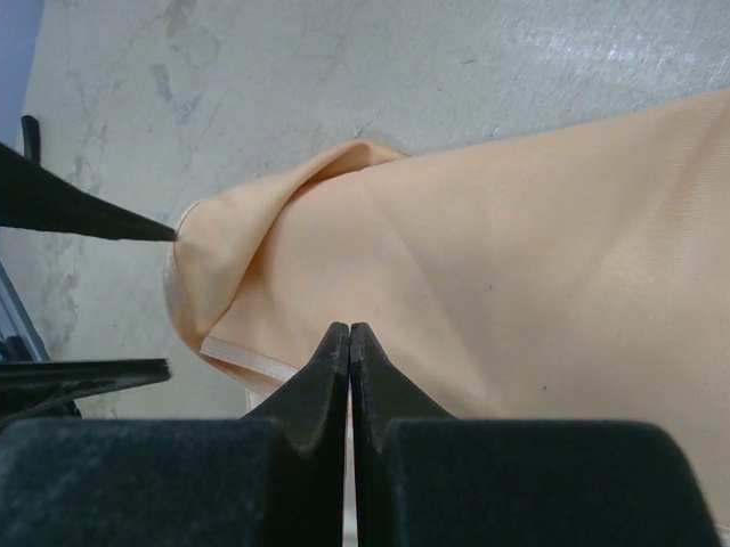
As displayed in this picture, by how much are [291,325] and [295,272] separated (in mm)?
24

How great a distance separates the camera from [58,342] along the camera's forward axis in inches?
16.30

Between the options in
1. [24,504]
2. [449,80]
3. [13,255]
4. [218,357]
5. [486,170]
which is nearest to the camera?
[24,504]

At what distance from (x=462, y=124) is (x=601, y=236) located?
0.067m

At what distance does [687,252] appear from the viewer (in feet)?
0.414

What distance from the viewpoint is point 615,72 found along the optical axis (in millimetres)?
148

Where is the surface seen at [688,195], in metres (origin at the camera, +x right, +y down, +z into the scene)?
(0.082, -0.020, 0.126)

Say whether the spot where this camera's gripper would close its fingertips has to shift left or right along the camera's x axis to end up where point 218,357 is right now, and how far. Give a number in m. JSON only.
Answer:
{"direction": "left", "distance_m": 0.060}

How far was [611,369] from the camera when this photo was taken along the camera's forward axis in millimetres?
135

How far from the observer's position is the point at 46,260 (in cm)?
44.6

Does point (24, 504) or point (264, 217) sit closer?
point (24, 504)

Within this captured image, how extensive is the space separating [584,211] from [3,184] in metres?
0.163

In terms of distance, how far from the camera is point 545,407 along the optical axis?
0.146 meters

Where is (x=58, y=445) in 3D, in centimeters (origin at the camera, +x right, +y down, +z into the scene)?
(-2.1, 1.2, 3.2)

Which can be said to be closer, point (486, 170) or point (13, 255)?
point (486, 170)

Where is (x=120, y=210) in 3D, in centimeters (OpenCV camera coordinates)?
(-8.3, -2.1, 16.5)

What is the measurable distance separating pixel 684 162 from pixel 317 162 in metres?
0.121

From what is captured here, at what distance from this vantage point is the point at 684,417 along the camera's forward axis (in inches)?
5.02

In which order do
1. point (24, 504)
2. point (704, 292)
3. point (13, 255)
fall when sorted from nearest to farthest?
point (24, 504) < point (704, 292) < point (13, 255)

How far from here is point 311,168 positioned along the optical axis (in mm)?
193

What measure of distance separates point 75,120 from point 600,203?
0.433m

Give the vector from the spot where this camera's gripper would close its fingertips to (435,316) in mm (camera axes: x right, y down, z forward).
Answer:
(29, -3, 22)

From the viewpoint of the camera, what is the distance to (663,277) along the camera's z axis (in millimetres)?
129

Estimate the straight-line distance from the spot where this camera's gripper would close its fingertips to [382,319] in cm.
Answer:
3.8

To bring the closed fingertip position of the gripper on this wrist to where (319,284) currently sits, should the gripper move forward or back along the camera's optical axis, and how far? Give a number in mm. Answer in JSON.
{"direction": "forward", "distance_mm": 50}

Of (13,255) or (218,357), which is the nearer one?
(218,357)

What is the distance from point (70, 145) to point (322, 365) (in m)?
0.420
